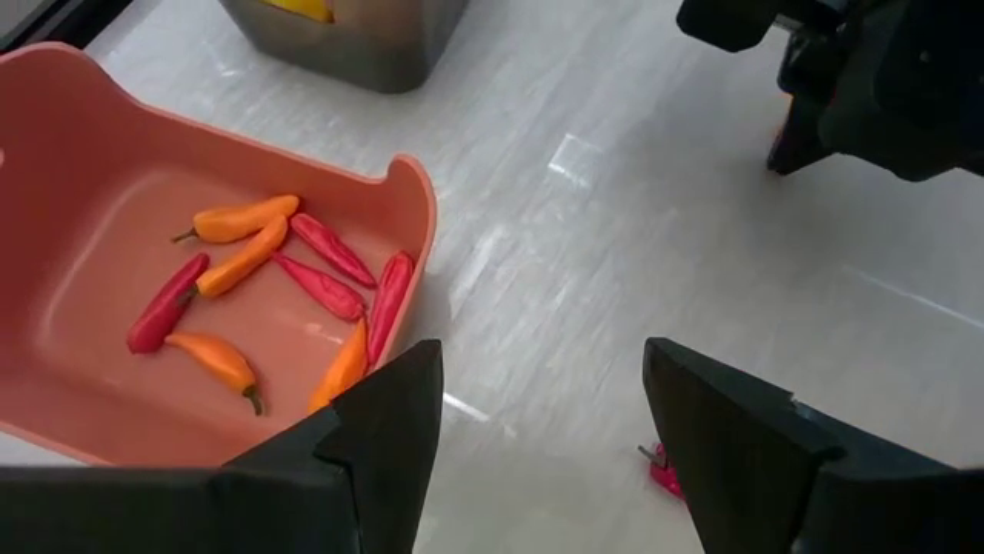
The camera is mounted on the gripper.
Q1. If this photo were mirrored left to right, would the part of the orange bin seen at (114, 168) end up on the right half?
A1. yes

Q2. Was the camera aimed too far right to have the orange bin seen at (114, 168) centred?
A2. yes

